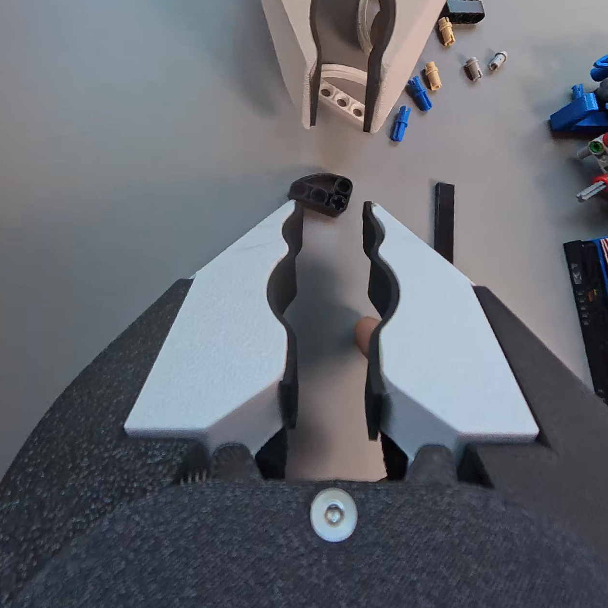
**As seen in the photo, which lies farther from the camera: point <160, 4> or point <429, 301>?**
Point <160, 4> is farther.

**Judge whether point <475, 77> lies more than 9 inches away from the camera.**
no

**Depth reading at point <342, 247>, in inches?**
It's 6.1 inches away.

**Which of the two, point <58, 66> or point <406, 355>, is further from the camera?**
My answer is point <58, 66>.

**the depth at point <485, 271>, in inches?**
Approximately 6.5 inches.

